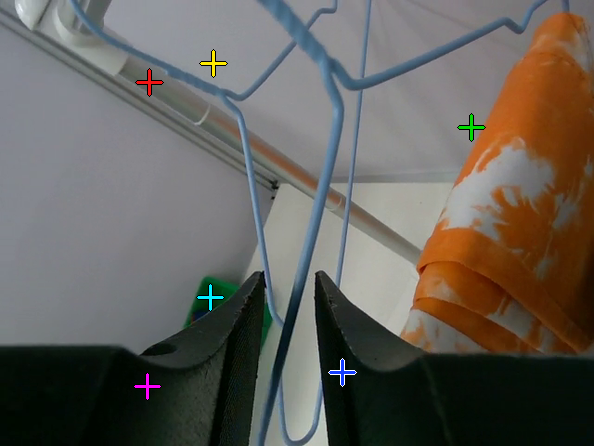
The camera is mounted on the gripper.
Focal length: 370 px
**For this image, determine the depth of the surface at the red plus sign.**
I'd say 258 mm.

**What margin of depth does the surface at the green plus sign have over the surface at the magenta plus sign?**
Roughly 460 mm farther from the camera.

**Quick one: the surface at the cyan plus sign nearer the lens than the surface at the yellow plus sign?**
no

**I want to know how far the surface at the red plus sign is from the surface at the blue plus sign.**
I'd say 258 mm.

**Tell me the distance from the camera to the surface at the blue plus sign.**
Somewhere near 67 mm.

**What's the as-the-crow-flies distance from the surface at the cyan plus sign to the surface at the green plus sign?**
686 mm

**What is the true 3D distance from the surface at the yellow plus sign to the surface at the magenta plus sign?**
About 596 mm.

